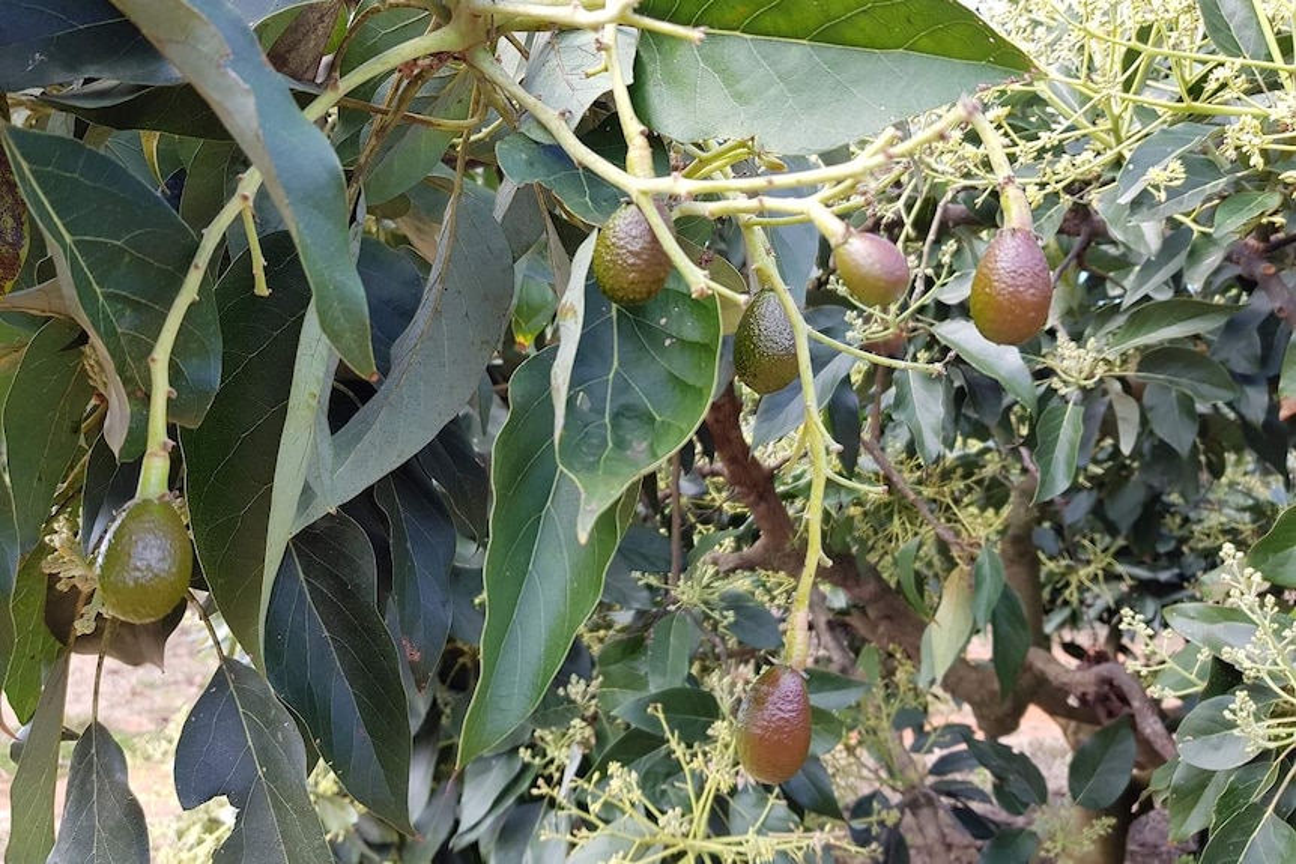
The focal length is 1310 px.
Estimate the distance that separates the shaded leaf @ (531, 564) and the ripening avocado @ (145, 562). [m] Around 0.162 metres.
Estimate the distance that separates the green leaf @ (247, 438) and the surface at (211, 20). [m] Around 0.235 metres.
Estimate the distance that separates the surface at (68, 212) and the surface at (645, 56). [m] Around 0.267 metres.
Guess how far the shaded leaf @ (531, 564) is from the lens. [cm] 58.0 centimetres, roughly.
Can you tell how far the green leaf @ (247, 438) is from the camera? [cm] Roughly 66.6 centimetres from the viewpoint.
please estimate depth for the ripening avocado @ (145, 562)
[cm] 55.0 centimetres.
